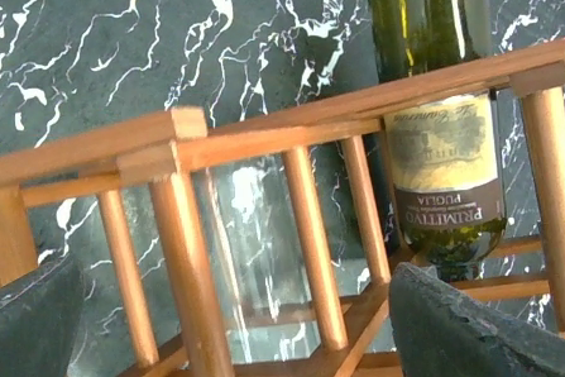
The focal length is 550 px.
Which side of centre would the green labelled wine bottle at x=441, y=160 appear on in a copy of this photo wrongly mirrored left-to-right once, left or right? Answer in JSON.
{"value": "left"}

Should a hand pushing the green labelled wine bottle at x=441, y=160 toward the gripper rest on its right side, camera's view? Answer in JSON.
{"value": "yes"}

